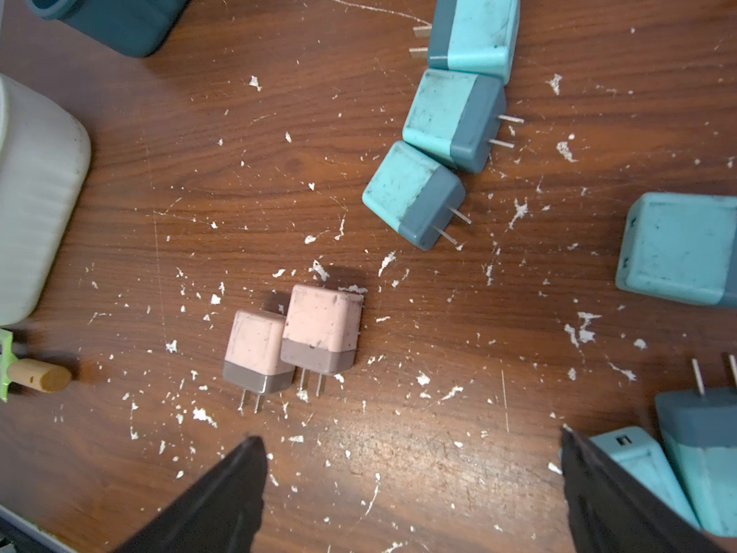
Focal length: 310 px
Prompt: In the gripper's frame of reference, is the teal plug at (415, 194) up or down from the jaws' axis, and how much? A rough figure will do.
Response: Go 5 cm up.

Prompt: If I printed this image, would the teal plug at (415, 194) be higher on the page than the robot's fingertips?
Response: Yes.

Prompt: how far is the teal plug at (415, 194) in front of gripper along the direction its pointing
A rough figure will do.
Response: Something like 11 cm.

